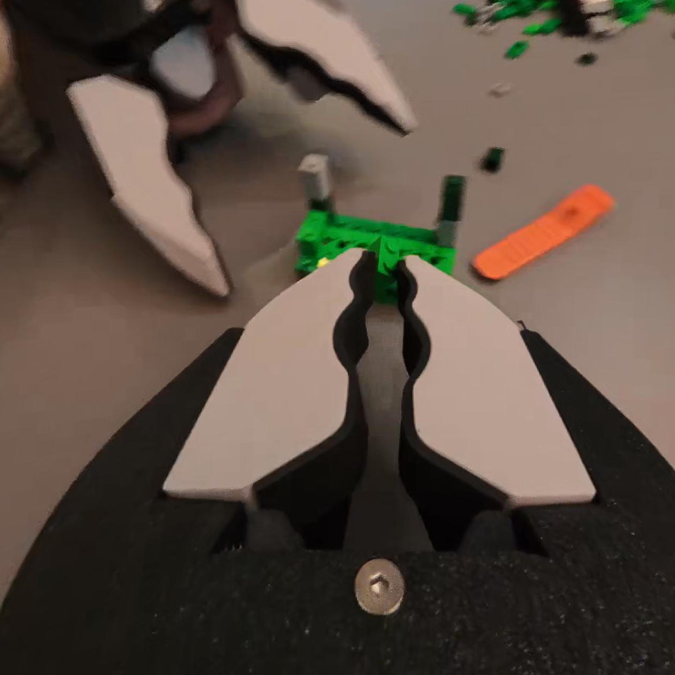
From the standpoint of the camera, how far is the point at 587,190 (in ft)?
0.60

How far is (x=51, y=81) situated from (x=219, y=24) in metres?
0.08

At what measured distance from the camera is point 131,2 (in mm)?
153

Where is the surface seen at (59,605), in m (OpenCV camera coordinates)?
(-0.032, 0.031, 0.059)

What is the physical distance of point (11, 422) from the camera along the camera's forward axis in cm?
18.8

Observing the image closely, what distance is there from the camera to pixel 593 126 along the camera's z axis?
214 millimetres

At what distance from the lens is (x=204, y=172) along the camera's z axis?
0.777 ft

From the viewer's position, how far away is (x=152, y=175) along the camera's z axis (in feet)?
0.55

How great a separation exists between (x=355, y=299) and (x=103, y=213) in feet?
0.62

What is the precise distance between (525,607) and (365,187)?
0.20 m

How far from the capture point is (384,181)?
217 mm

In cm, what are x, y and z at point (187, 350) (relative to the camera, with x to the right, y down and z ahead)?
(-6.1, 0.3, 19.0)

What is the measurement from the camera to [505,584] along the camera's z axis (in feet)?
0.17

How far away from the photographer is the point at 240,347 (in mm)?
93

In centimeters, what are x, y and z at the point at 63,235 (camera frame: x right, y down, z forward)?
(-13.5, -5.4, 22.9)
